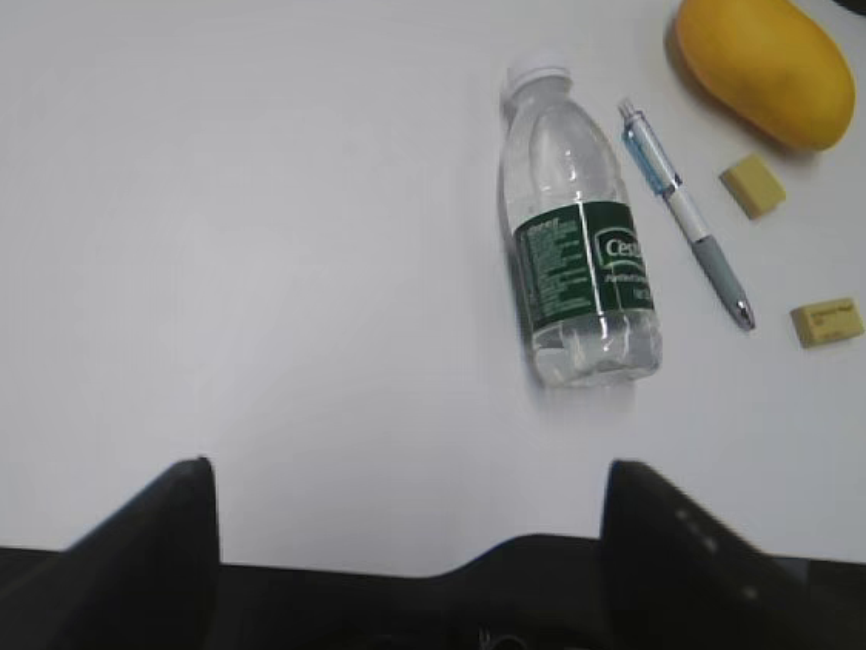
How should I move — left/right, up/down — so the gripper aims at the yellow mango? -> right: 191 mm; up: 58 mm
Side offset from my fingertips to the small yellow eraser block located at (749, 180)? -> right: 197 mm
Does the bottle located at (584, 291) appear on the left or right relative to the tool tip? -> right
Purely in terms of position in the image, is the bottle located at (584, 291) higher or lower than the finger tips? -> higher
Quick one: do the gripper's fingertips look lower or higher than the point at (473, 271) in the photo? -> lower
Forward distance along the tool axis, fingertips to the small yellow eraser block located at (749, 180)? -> 329 mm
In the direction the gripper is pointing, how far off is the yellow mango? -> 338 mm
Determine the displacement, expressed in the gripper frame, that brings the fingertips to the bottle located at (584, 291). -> right: 85 mm; down: 43 mm; forward: 227 mm
